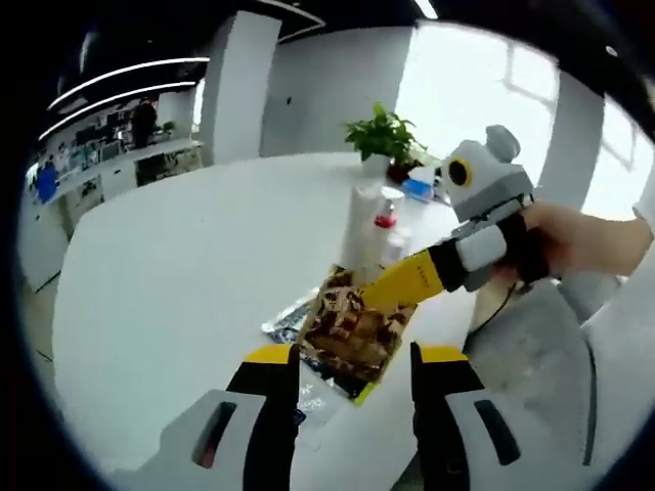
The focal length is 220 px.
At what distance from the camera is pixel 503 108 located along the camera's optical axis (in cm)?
143.2

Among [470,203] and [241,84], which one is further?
[241,84]

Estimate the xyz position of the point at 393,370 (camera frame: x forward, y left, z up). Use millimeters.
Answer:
(246, -57, -153)

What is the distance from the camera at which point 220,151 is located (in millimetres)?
2093

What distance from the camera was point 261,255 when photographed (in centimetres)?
38.7

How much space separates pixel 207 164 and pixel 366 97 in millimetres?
2136

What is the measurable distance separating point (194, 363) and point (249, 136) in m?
2.915

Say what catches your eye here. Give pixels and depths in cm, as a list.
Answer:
- silvery packet (290, 319): 28.2 cm
- blue box (418, 185): 86.2 cm
- potted plant (383, 133): 92.2 cm
- small white bottle (397, 246): 27.2 cm
- tall white tube (363, 219): 26.0 cm
- white table (185, 275): 29.6 cm

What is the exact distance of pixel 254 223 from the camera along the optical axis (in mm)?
478

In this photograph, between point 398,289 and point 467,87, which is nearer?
point 398,289

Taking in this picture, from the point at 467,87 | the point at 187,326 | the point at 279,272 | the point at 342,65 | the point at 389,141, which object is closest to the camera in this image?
the point at 187,326

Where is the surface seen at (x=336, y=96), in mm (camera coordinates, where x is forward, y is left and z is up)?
(2259, 164, 1994)

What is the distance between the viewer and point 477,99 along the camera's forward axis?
1.540m

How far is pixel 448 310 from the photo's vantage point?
1.170 ft

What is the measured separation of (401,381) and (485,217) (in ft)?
0.699

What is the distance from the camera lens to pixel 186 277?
0.294m

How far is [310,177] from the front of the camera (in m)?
0.871

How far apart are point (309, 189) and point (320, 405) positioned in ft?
2.211
